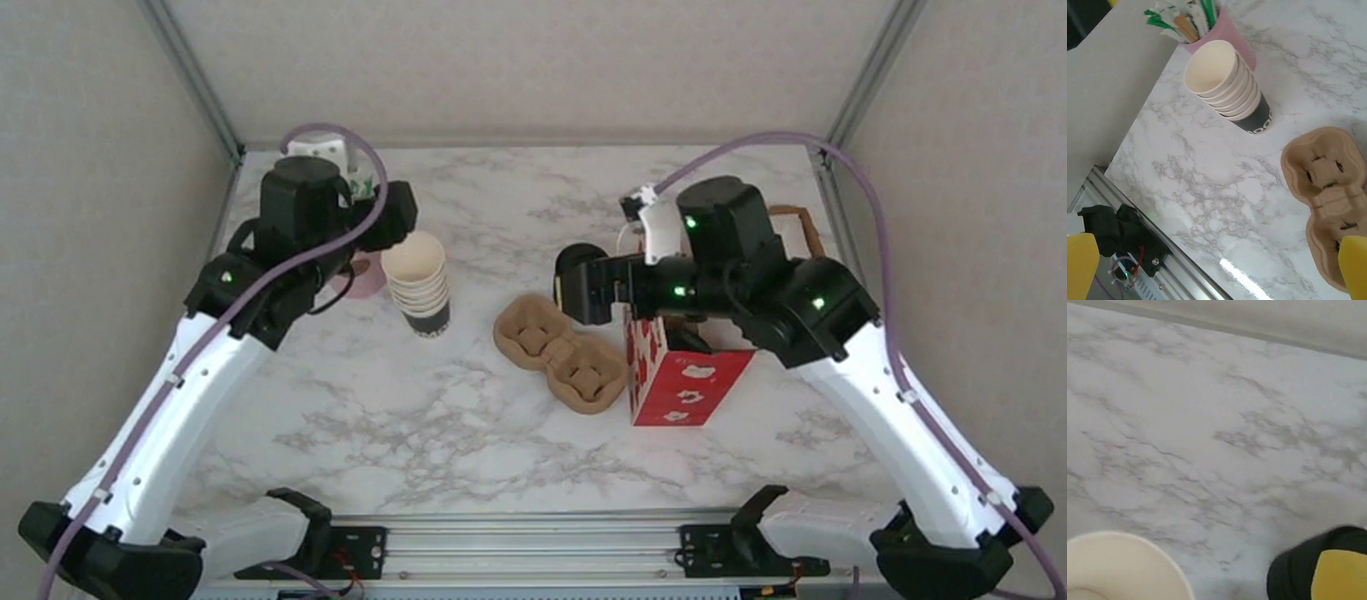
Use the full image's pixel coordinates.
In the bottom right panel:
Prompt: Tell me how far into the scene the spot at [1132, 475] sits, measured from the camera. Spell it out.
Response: Four hundred sixty-nine millimetres

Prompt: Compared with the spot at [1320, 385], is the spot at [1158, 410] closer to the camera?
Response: Yep

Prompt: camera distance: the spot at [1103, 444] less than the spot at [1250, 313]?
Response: Yep

